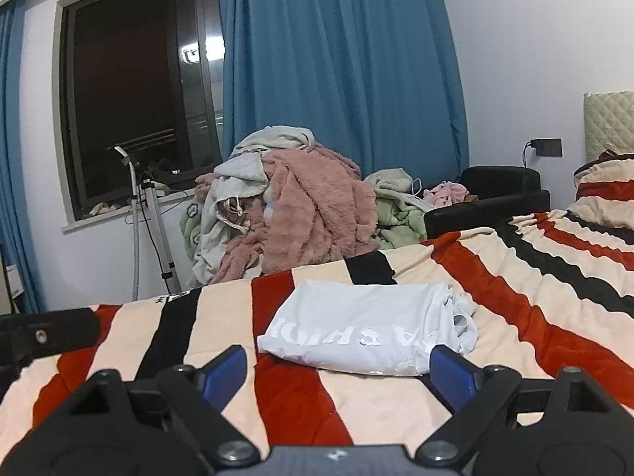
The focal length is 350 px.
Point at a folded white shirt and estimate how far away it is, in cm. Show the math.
Pixel: (365, 329)
Opposite edges: (268, 325), (478, 331)
Size in pixels = sqrt((478 - 268)**2 + (331 - 325)**2) = 210 px
Real size ~ 29.8 cm
Depth = focal length * real size / size in pixels = 350 * 29.8 / 210 = 49.7 cm
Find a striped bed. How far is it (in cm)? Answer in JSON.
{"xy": [567, 305], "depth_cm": 48.6}
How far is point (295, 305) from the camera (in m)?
0.552
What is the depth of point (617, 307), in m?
0.436
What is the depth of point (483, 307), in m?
0.538
